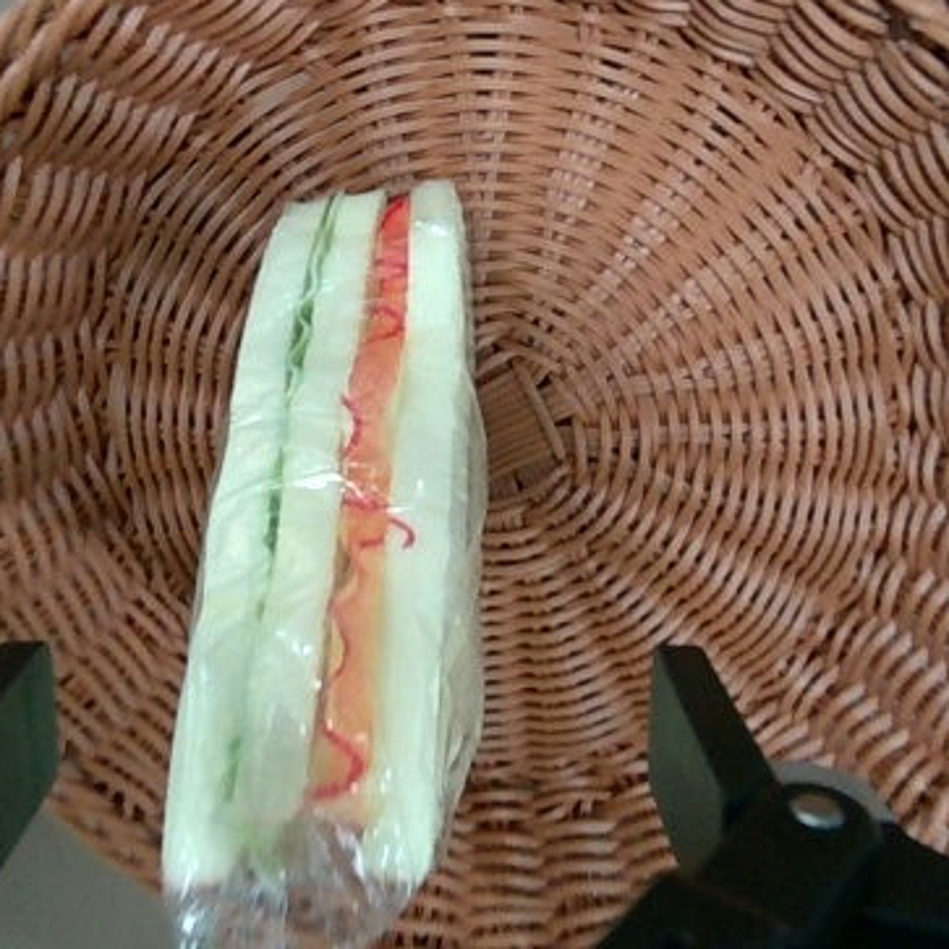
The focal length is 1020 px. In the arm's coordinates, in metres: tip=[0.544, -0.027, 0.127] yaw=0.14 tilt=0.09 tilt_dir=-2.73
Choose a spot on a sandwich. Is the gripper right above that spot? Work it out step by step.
Sandwich: pixel (338, 558)
Going straight down, the gripper lands at: (384, 581)
Error right in the picture: about -0.009 m
Error up in the picture: about 0.003 m
Picture right, in the arm's axes = (cos(yaw), sin(yaw)) = (cos(0.14), sin(0.14)) = (0.990, 0.140)
Picture up, in the arm's axes = (-sin(yaw), cos(yaw)) = (-0.140, 0.990)
Move = error right * picture right + error up * picture up = -0.009 * (0.990, 0.140) + 0.003 * (-0.140, 0.990) = (-0.009, 0.002) m
Goal = tip + move = (0.544, -0.027) + (-0.009, 0.002) = (0.535, -0.025) m
Distance to move = sqrt((-0.009)^2 + 0.002^2) = 0.009 m
Lined up (within 0.02 m)? 0.009 < 0.02, so yes
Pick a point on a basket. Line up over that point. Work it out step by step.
Basket: pixel (796, 218)
Going straight down, the gripper lands at: (384, 581)
Error right in the picture: about 0.094 m
Error up in the picture: about 0.061 m
Picture right, in the arm's axes = (cos(yaw), sin(yaw)) = (cos(0.14), sin(0.14)) = (0.990, 0.140)
Picture up, in the arm's axes = (-sin(yaw), cos(yaw)) = (-0.140, 0.990)
Move = error right * picture right + error up * picture up = 0.094 * (0.990, 0.140) + 0.061 * (-0.140, 0.990) = (0.085, 0.074) m
Goal = tip + move = (0.544, -0.027) + (0.085, 0.074) = (0.629, 0.047) m
Distance to move = sqrt(0.085^2 + 0.074^2) = 0.113 m
Lined up to begin with (within 0.02 m)? 0.113 >= 0.02, so no
